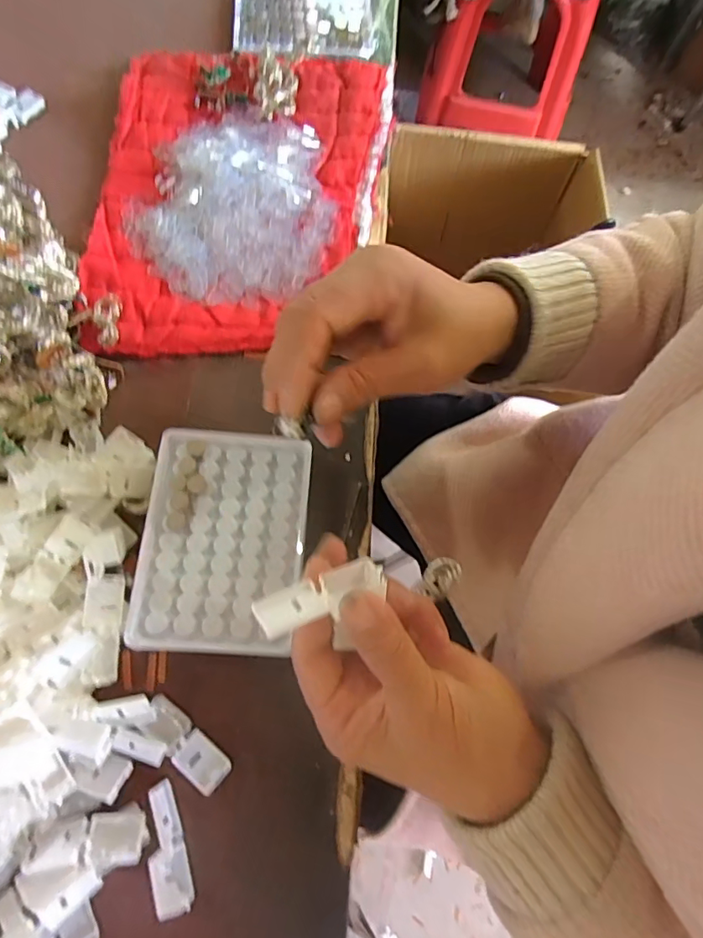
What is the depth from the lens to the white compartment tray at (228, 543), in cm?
30.5
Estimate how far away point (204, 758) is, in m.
0.28
